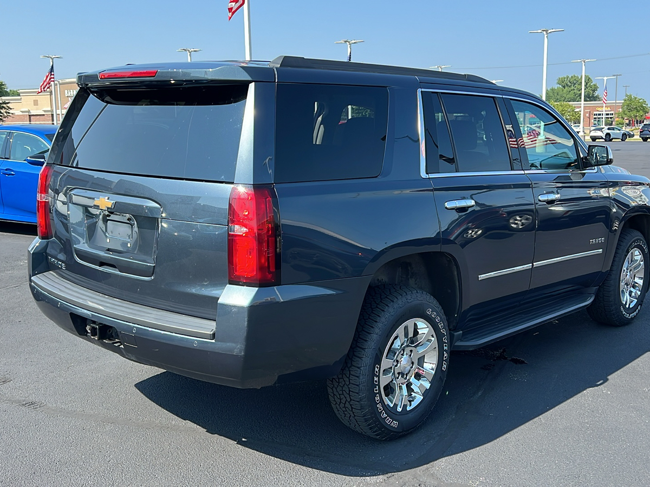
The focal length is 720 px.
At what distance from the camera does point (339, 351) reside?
3.48m

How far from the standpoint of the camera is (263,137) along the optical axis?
3238 millimetres

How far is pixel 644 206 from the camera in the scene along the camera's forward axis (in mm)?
5814

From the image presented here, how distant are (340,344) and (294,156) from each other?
0.93m

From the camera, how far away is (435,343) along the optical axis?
399cm

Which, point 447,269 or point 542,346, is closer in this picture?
point 447,269

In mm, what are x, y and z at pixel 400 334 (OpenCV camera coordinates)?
(399, 482, 3793)

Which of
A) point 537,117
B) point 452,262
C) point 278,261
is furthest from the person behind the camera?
point 537,117

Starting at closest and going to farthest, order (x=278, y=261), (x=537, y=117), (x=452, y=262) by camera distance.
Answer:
(x=278, y=261) < (x=452, y=262) < (x=537, y=117)

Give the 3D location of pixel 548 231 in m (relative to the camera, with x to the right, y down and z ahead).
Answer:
(1.51, -0.08, 4.78)

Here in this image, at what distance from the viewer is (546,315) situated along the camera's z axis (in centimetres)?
491

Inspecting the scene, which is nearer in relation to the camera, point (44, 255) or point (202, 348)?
point (202, 348)

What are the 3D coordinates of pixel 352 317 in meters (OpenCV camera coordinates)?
(0.14, 0.36, 3.49)

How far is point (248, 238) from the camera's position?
3146 millimetres

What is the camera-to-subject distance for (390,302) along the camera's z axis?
12.1 ft

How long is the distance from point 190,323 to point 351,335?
2.53 ft

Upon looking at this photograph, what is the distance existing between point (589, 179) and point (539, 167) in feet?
1.89

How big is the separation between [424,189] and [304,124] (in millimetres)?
830

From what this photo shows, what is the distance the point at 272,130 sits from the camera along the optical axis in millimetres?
3277

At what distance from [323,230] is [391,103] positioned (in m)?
0.98

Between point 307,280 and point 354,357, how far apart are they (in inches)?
21.6

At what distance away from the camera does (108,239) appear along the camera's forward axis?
3.67 metres

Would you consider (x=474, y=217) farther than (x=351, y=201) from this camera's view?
Yes
